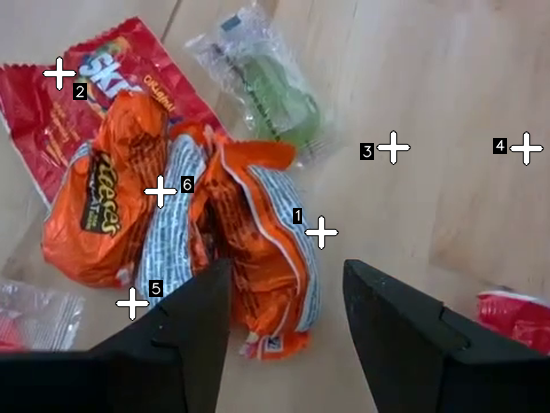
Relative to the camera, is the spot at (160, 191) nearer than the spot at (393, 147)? yes
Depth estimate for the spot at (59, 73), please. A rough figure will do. 0.15 m
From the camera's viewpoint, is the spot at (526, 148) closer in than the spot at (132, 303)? no
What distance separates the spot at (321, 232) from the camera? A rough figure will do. 0.15 m
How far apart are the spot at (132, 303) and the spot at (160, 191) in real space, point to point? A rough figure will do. 0.04 m
